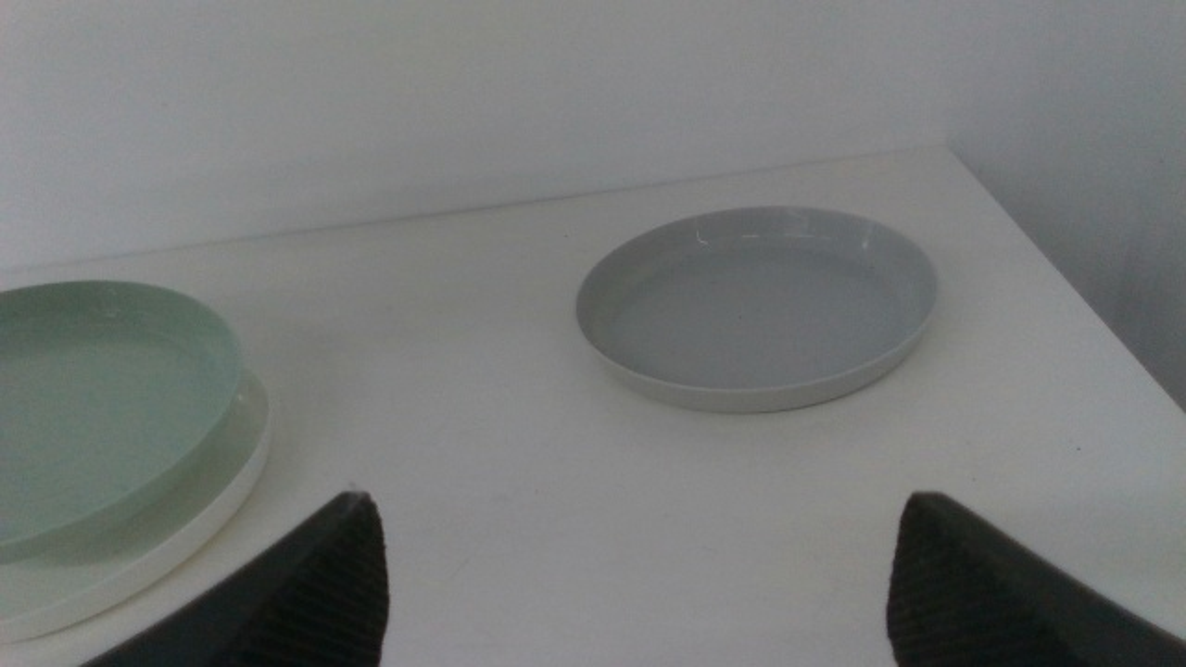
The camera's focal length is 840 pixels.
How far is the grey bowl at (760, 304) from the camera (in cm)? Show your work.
True size ≈ 17.7 cm
Edges: (575, 309), (933, 309)
Size in pixels = 933 - 575 = 358 px
Depth = focal length × true size / size in pixels = 840 × 17.7 / 358 = 41.5 cm
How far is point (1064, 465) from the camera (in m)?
0.333
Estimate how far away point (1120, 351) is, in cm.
38.5
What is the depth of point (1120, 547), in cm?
29.9
